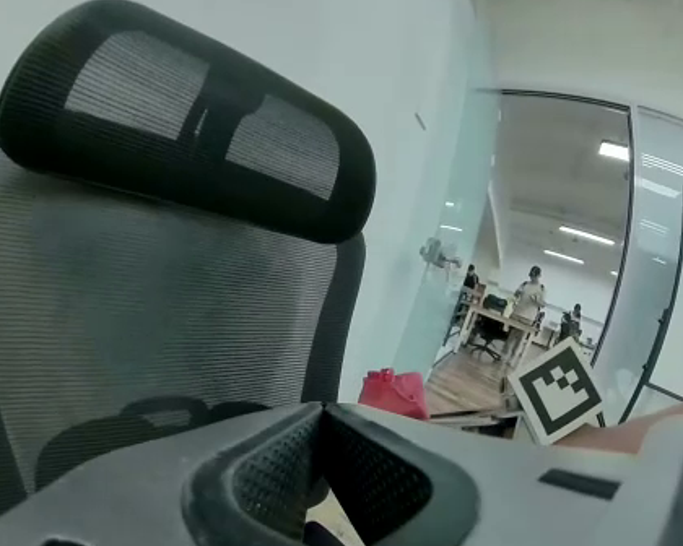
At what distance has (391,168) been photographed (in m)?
0.67

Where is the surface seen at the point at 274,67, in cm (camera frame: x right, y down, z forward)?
(-10.4, -34.3, 33.1)

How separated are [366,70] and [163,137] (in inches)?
21.07

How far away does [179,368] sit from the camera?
8.63 inches

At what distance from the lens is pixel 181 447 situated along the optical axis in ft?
0.19

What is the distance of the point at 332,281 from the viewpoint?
37.7 centimetres

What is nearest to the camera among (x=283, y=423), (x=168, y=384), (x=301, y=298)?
(x=283, y=423)

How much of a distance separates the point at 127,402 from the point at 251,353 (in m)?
0.15

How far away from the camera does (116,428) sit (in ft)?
0.54

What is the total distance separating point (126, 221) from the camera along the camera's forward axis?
0.18 meters

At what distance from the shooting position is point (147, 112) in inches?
5.65

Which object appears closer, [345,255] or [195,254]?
[195,254]

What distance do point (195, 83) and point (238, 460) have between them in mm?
272

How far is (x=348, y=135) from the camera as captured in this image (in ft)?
0.88

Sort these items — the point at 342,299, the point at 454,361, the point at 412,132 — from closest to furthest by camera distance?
the point at 342,299 → the point at 412,132 → the point at 454,361

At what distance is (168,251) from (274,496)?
23.2 cm

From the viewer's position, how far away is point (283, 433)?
3.03 inches

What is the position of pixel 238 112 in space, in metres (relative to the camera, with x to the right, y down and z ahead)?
(-0.097, -0.157, 0.203)

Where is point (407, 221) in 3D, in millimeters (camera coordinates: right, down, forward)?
(223, -173, 813)

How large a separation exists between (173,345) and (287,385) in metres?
0.17

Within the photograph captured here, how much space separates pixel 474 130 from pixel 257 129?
1.28 meters

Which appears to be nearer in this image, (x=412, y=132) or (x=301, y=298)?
(x=301, y=298)
